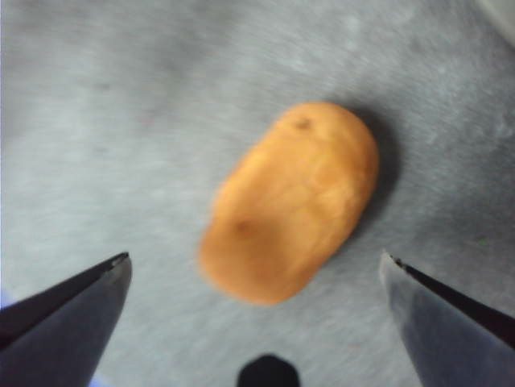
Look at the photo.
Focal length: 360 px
Prompt: The potato: still ahead of the fingertips after they advance 3 centimeters in the direction they face? (yes/no)
Response: No.

Prompt: Shift needed to aim at the potato, excluding any forward motion?
Response: Right 1.2 centimeters / up 2.1 centimeters.

